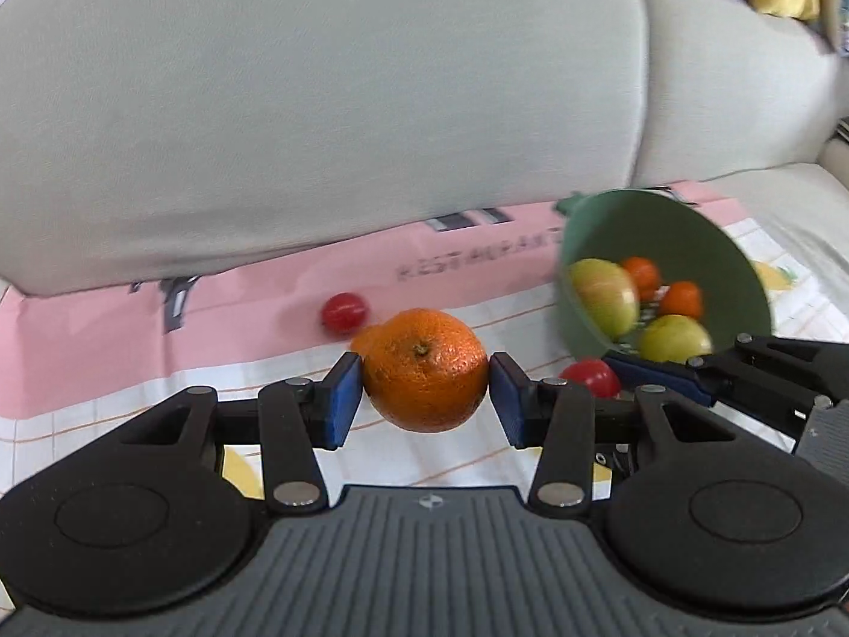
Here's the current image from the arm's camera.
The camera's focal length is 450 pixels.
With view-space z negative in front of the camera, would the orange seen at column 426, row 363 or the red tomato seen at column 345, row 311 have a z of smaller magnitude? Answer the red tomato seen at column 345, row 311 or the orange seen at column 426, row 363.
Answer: the orange
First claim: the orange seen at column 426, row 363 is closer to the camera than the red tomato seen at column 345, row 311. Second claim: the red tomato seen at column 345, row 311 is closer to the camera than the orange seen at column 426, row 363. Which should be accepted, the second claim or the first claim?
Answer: the first claim
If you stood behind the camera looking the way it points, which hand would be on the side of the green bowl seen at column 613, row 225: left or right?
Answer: right
